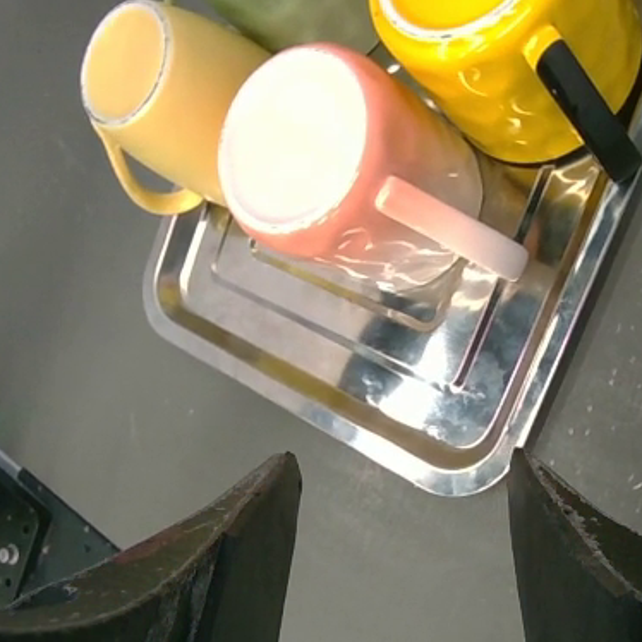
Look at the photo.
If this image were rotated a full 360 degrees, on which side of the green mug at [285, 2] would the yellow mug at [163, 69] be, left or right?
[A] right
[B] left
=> B
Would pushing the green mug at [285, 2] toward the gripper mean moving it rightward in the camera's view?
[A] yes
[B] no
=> A
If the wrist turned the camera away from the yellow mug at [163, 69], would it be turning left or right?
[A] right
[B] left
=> A
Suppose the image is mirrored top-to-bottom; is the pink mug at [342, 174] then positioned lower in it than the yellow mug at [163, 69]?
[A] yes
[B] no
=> B
